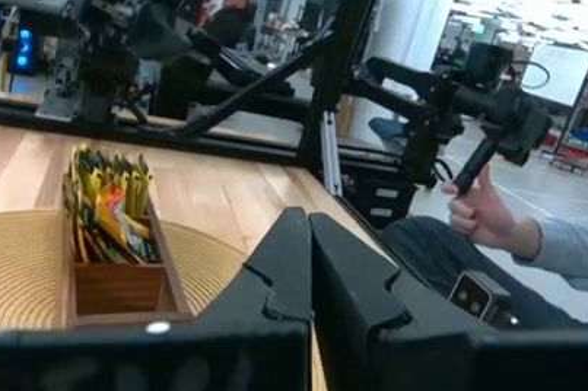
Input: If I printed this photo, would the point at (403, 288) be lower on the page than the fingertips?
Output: Yes.
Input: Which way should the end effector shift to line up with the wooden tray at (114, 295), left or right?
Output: Should be left.
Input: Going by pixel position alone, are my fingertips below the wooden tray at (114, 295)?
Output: No.
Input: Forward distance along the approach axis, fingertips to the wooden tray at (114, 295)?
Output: I'd say 17.5 centimeters.
